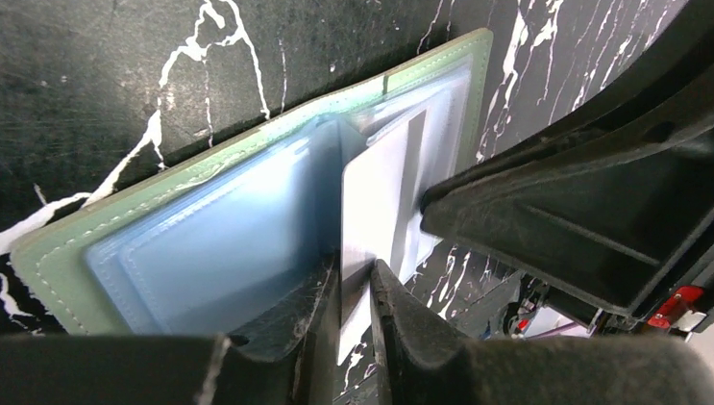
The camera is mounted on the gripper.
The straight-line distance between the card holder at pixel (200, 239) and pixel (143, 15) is 0.056 metres.
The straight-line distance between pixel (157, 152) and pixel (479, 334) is 0.355 metres.
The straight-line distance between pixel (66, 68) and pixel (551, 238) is 0.148 metres.
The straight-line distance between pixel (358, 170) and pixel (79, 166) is 0.078 metres.
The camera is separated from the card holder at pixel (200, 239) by 0.113 metres.
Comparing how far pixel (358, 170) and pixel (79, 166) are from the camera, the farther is pixel (358, 170).
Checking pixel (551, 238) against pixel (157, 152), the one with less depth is pixel (157, 152).
